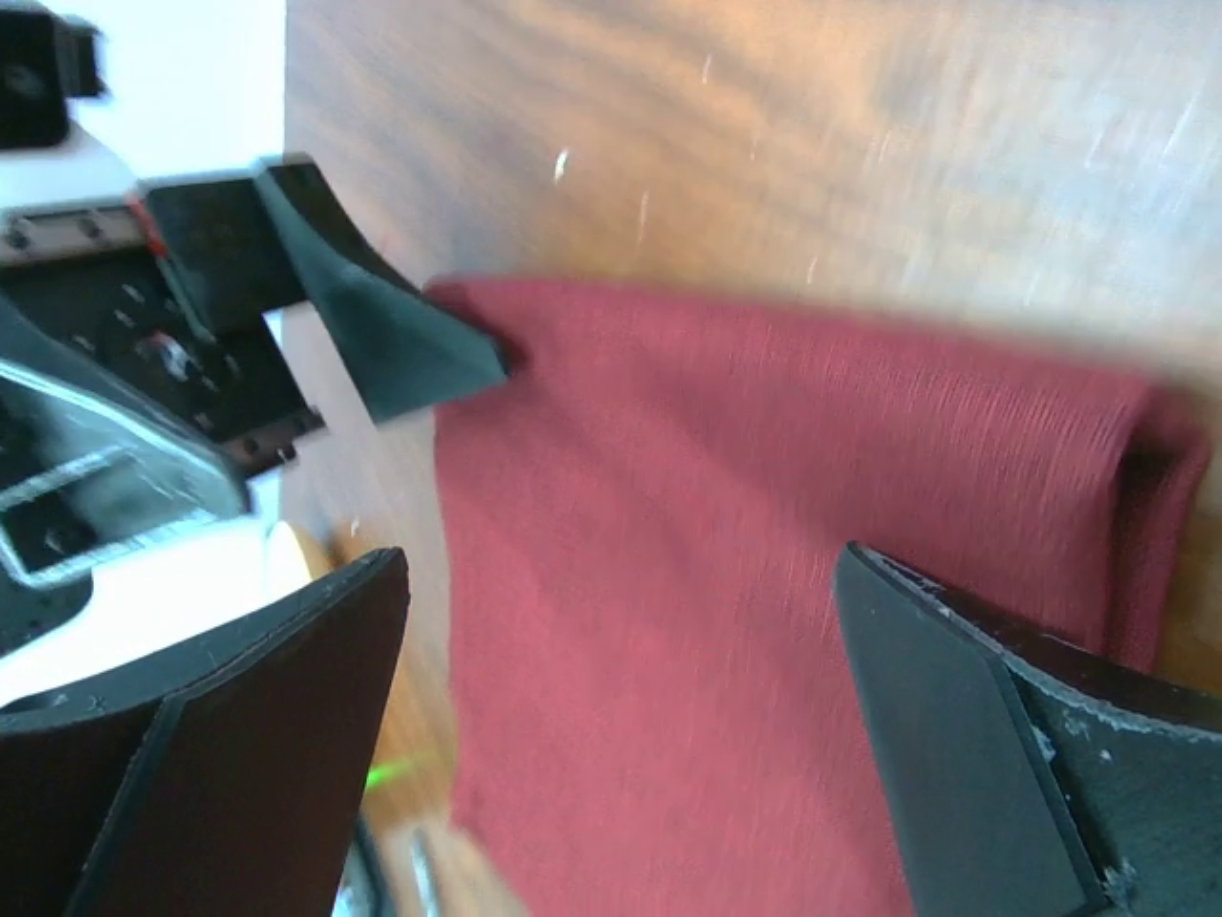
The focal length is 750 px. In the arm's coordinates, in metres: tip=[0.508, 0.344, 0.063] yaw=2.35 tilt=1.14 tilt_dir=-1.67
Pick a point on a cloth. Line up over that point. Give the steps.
Cloth: at (655, 497)
Going straight down, the gripper lands at: (757, 538)
Offset right in the image ≈ -0.037 m
Offset up in the image ≈ 0.005 m
Image right, in the arm's axes = (cos(yaw), sin(yaw)) = (cos(2.35), sin(2.35)) = (-0.703, 0.711)
Image up, in the arm's axes = (-sin(yaw), cos(yaw)) = (-0.711, -0.703)
Move = offset right × image right + offset up × image up = -0.037 × (-0.703, 0.711) + 0.005 × (-0.711, -0.703) = (0.022, -0.030) m
Goal = tip + move = (0.508, 0.344) + (0.022, -0.030) = (0.530, 0.314) m
Distance to move = √(0.022² + (-0.030)²) = 0.037 m
Lined up to begin with (within 0.02 m)? 0.037 ≥ 0.02, so no
